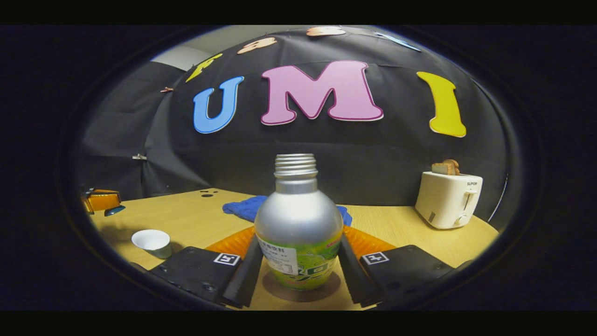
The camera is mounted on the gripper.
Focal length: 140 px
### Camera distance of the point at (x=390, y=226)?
about 23.8 cm

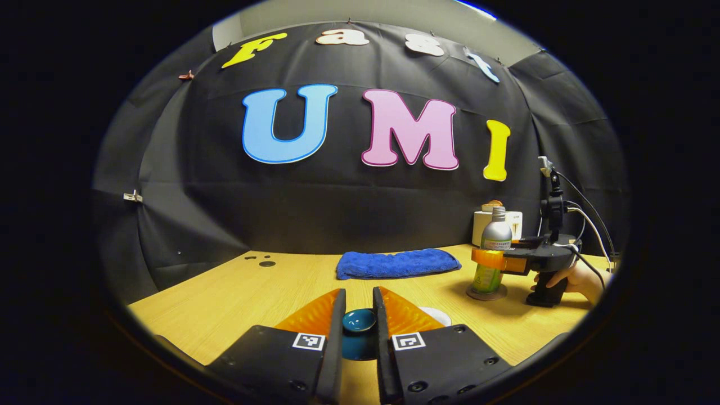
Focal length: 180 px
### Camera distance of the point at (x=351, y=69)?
about 48.8 cm

